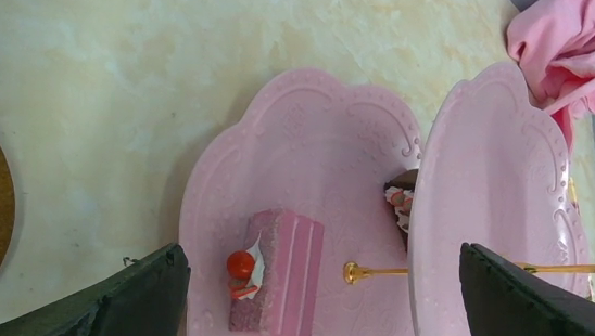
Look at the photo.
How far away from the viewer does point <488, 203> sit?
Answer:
Approx. 0.230 metres.
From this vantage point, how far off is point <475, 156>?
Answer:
Approx. 0.225 metres.
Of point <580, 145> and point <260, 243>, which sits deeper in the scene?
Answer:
Point <580, 145>.
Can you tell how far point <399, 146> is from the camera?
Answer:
Approx. 0.353 metres.
